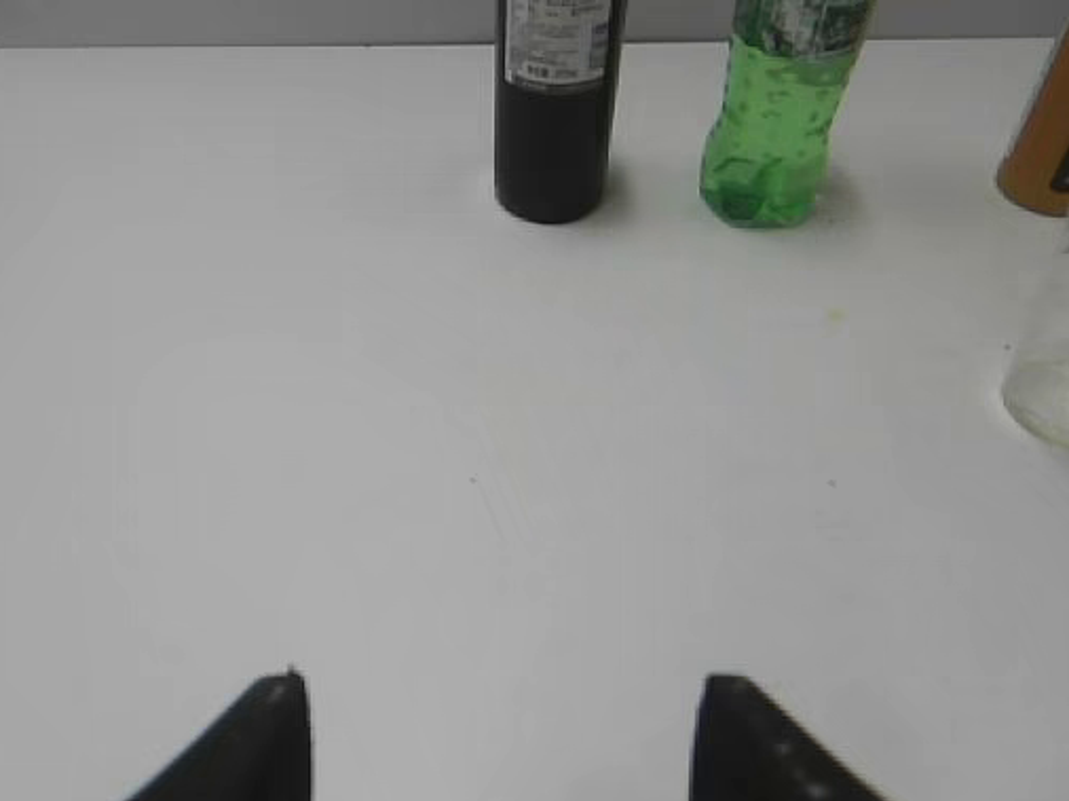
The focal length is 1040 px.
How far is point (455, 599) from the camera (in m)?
0.386
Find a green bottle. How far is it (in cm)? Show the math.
Position in the image: (795, 47)
Endpoints: (725, 96), (833, 119)
Span in pixels = √((833 - 725)² + (119 - 96)²) = 110 px
Physical span ≈ 5.1 cm
Depth = focal length · physical span / span in pixels = 1040 · 5.1 / 110 = 48.2 cm
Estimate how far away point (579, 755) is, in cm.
34.7
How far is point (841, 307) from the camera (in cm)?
49.8
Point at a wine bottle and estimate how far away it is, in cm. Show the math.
Position in the image: (558, 47)
Endpoints: (498, 110), (612, 112)
Span in pixels = √((612 - 498)² + (112 - 110)²) = 114 px
Physical span ≈ 5.5 cm
Depth = focal length · physical span / span in pixels = 1040 · 5.5 / 114 = 50.2 cm
